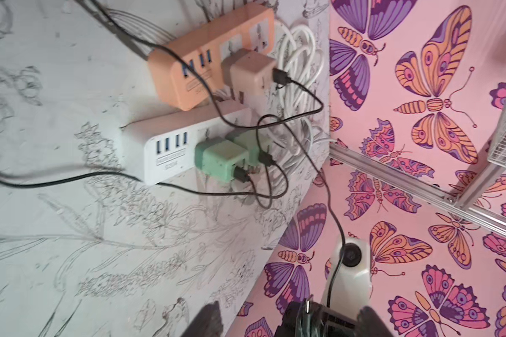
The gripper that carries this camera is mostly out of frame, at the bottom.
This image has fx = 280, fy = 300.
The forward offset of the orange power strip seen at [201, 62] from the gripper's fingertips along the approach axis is 21.9 cm.
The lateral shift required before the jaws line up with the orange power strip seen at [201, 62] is 8.5 cm left.
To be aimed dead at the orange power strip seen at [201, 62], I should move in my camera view up.
